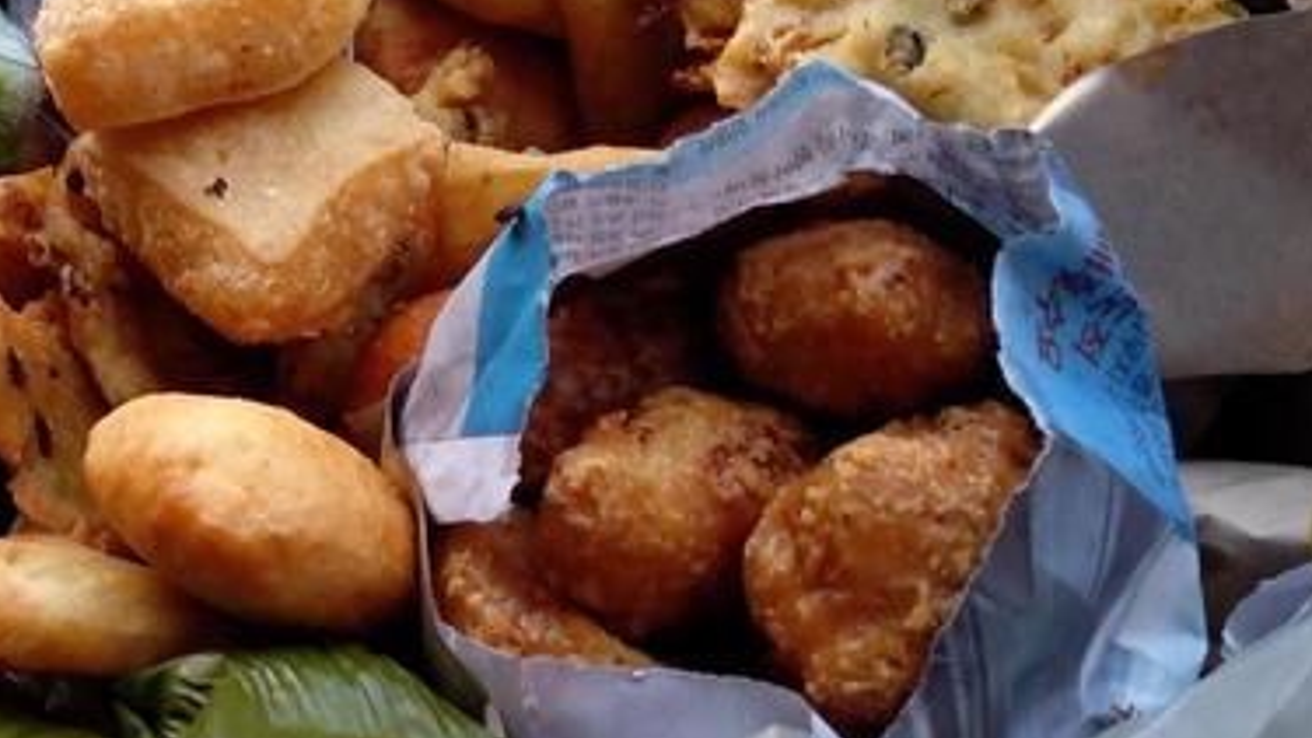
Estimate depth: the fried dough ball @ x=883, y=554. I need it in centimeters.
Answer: 58.0 cm.
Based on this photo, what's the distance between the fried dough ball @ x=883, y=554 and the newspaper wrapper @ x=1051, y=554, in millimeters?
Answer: 27 mm.
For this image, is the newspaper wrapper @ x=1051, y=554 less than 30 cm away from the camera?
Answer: No.
